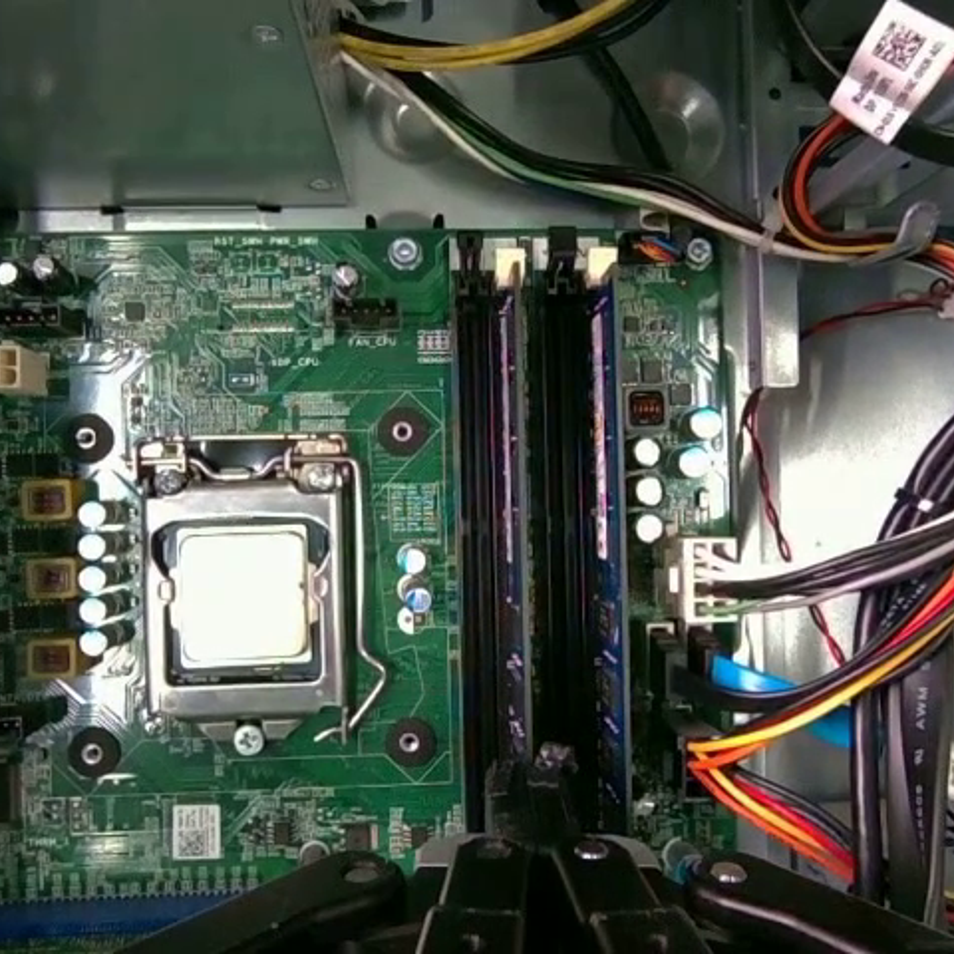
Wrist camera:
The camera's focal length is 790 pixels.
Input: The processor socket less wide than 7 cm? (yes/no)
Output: Yes
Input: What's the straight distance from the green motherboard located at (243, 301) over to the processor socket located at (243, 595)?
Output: 7.1 cm
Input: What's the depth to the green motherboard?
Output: 19.0 cm
